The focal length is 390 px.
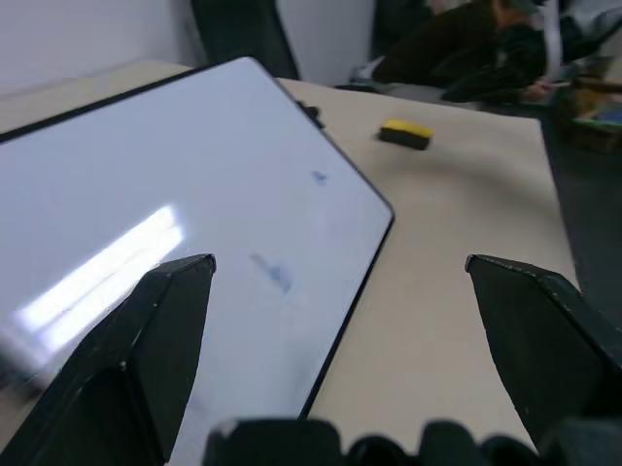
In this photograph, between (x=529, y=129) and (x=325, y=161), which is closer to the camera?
(x=325, y=161)

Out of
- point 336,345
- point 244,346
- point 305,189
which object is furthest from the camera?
point 305,189

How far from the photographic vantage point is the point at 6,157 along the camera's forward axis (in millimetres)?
167

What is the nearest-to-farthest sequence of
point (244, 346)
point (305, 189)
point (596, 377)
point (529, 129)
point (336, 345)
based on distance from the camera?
point (596, 377) < point (244, 346) < point (336, 345) < point (305, 189) < point (529, 129)

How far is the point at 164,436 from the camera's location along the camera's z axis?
6.9cm

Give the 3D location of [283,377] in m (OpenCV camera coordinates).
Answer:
(-0.015, 0.075, 0.205)

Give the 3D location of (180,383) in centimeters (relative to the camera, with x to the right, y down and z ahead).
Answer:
(-2.6, 3.0, 7.6)

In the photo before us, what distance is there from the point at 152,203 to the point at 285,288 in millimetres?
91

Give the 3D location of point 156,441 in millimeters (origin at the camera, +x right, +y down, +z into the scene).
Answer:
(-27, 36, 66)

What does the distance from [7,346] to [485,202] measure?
15.71 inches

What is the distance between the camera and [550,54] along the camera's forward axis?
36.2cm

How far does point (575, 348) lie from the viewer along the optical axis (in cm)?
6.4

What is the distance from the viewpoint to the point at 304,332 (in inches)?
8.98

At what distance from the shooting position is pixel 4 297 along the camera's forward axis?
0.473ft

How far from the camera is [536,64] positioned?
14.58 inches

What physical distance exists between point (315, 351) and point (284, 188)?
0.12 m

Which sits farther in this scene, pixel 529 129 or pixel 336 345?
pixel 529 129

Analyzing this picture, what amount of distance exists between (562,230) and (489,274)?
32.6 cm

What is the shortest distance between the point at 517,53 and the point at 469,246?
0.20 m

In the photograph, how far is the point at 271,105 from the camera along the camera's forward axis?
0.32 meters

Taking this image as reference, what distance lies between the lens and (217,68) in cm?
29.7

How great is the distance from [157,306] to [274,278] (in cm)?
16.7

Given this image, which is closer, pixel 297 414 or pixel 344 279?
pixel 297 414
